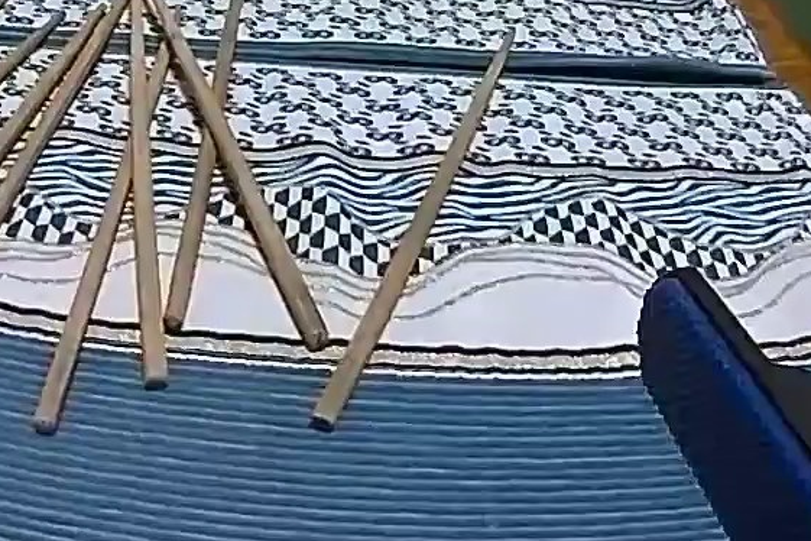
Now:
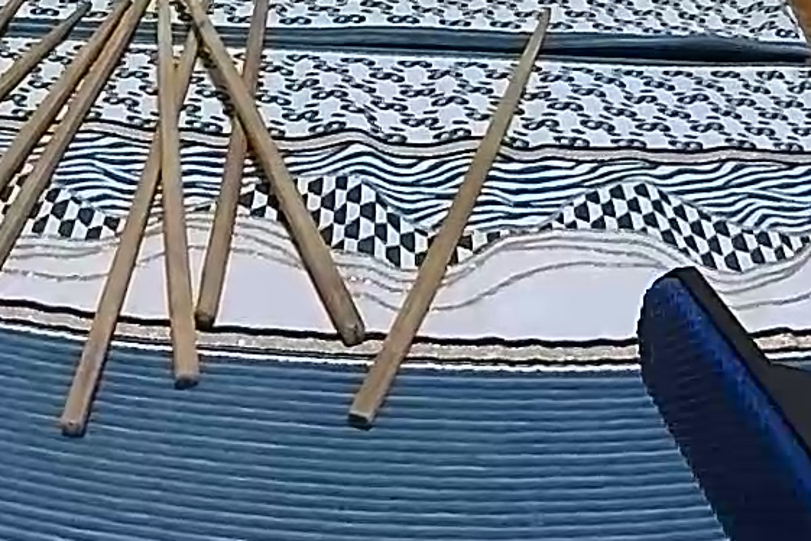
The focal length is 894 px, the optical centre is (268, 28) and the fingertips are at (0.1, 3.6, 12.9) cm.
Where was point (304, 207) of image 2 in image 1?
[270, 217]
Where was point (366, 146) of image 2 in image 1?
[332, 159]
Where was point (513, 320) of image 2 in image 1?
[472, 329]
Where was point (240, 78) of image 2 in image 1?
[210, 90]
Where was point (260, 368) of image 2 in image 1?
[227, 371]
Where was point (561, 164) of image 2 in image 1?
[522, 179]
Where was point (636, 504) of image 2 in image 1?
[594, 507]
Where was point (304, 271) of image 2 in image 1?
[270, 278]
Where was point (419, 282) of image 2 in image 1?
[382, 291]
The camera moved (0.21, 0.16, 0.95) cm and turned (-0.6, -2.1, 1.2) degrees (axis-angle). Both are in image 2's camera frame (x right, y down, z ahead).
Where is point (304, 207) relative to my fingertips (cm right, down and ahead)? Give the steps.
Same point in image 1: (270, 217)
Lens distortion: small
With the camera's turn undone = (270, 217) rotated by (0.6, 2.1, -1.2) degrees = (307, 207)
Shift in x = 307 - 304 = 3 px, too small to triangulate
Depth by eye ≈ 30.6 cm
Right of the camera = (x - centre x) * depth / focal length = (304 - 268) * 30.6 / 894 = 1.2 cm
Down from the camera = (y - centre y) * depth / focal length = (207 - 28) * 30.6 / 894 = 6.1 cm
Offset = (right, down, depth) - fingertips = (1.2, 6.1, 30.6) - (0.1, 3.6, 12.9) = (1.1, 2.5, 17.7) cm
Between the fingers? no
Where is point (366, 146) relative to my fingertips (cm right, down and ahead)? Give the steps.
Same point in image 1: (332, 159)
Lens distortion: small
With the camera's turn undone = (332, 159) rotated by (0.6, 2.1, -1.2) degrees = (368, 148)
Shift in x = 368 - 366 = 2 px, too small to triangulate
Depth by eye ≈ 33.9 cm
Right of the camera = (x - centre x) * depth / focal length = (366 - 268) * 33.9 / 894 = 3.7 cm
Down from the camera = (y - centre y) * depth / focal length = (146 - 28) * 33.9 / 894 = 4.5 cm
Offset = (right, down, depth) - fingertips = (3.7, 4.5, 33.9) - (0.1, 3.6, 12.9) = (3.6, 0.9, 21.0) cm
Between the fingers? no
